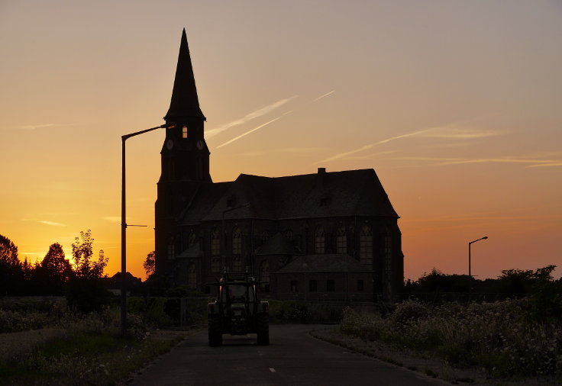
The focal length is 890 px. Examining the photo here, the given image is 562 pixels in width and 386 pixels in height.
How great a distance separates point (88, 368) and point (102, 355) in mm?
6536

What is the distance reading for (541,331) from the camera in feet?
80.2

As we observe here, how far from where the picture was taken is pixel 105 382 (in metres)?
21.9

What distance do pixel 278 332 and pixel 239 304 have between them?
14792 mm

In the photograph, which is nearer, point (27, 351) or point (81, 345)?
point (27, 351)

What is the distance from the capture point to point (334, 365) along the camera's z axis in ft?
92.2

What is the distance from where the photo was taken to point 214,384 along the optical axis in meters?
21.9

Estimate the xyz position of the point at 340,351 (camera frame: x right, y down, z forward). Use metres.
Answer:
(2.38, 6.28, 35.19)

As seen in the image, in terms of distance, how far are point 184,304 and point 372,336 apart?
72.5 feet

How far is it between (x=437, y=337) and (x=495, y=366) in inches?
399

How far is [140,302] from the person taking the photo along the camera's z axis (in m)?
62.0

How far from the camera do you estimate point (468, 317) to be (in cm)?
3350

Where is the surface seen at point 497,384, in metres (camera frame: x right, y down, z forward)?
(5.15, 4.57, 21.11)

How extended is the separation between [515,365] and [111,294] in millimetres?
28773

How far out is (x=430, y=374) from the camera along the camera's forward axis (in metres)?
24.5

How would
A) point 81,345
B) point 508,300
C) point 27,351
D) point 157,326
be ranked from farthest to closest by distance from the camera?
1. point 157,326
2. point 508,300
3. point 81,345
4. point 27,351

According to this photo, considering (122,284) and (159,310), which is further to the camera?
(159,310)

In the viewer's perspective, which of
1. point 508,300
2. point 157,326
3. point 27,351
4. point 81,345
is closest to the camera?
point 27,351

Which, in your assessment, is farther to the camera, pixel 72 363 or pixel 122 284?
pixel 122 284

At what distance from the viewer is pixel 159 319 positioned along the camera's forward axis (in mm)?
59562

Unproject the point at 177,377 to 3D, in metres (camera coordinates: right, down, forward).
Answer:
(-2.79, 4.98, 23.98)

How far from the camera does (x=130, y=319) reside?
42562 millimetres

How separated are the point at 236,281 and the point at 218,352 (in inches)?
237
